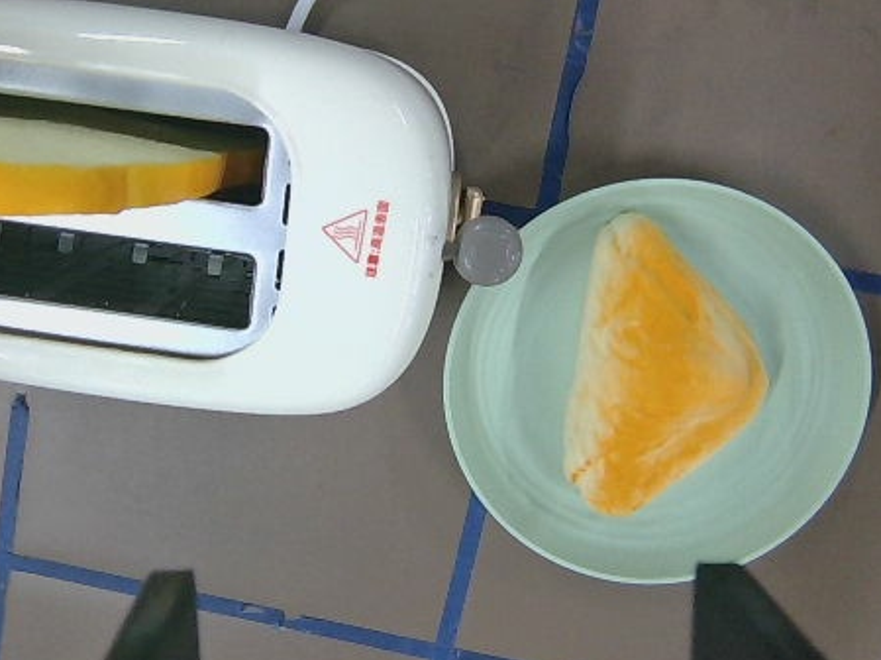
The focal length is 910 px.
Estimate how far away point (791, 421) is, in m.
0.437
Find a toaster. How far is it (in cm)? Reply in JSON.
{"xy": [279, 293], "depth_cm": 29.5}
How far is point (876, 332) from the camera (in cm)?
43.6
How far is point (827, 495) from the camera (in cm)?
42.4
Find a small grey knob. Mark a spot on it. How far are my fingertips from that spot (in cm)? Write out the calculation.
Where the fingertips would meet: pixel (439, 594), depth ≈ 16.0 cm
Small grey knob: pixel (489, 240), depth ≈ 30.4 cm
Forward = object depth − fingertip depth = 30.4 − 16.0 = 14.4 cm
Right of the fingertips ≈ 2.7 cm
Down from the fingertips ≈ -6.6 cm
Straight-line distance = √(forward² + right² + down²) = √(14.4² + 2.7² + (-6.6)²) = 16.1 cm
